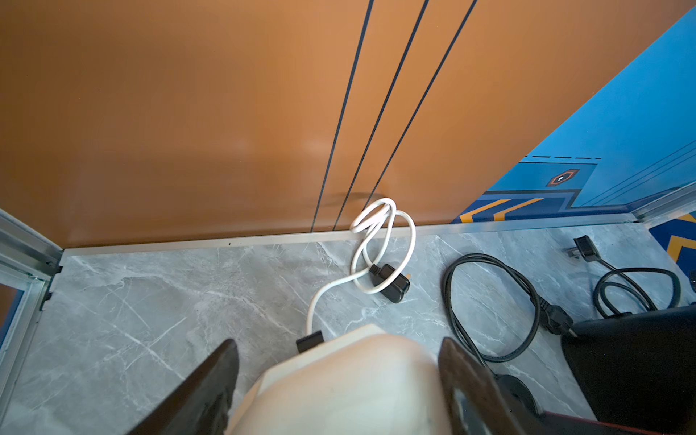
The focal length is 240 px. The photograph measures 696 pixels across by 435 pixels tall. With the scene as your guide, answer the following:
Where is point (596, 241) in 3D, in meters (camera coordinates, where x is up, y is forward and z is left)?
(-0.057, 0.520, -0.548)

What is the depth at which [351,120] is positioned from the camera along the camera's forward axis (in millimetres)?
228

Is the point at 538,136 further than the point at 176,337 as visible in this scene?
Yes

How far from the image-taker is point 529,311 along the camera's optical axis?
397 mm

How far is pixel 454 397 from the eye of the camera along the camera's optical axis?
8.2 cm

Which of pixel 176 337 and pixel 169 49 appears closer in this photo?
pixel 169 49

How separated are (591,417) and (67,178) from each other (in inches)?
26.31

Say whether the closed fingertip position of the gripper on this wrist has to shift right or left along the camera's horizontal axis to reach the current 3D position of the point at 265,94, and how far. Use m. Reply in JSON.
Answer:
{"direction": "left", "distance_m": 0.058}

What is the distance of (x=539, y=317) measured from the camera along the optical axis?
0.361m

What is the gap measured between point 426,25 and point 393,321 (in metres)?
0.313

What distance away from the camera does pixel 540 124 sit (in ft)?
0.934

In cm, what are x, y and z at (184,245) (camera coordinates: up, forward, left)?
(-4.0, 33.0, 21.1)

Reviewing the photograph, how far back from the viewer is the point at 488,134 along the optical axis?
28.3 cm

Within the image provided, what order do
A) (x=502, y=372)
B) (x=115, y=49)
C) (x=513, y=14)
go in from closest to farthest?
(x=115, y=49) → (x=513, y=14) → (x=502, y=372)

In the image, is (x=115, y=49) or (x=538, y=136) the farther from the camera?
(x=538, y=136)

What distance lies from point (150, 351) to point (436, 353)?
0.343m

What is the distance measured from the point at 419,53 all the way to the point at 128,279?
0.381m

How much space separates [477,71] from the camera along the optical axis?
20.9cm

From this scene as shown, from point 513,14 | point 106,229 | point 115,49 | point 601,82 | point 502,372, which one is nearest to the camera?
point 115,49

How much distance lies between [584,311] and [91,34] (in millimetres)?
683

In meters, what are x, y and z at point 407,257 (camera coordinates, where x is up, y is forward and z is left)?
(-0.062, 0.368, -0.101)

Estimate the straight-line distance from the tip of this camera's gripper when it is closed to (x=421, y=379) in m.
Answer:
0.031

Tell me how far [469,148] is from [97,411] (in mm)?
467

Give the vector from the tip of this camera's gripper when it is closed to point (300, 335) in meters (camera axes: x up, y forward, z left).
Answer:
(-0.091, 0.209, 0.050)

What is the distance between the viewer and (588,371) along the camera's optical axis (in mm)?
341

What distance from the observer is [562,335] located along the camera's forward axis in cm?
38.4

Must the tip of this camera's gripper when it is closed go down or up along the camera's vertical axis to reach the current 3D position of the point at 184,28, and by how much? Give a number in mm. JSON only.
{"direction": "up", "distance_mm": 154}
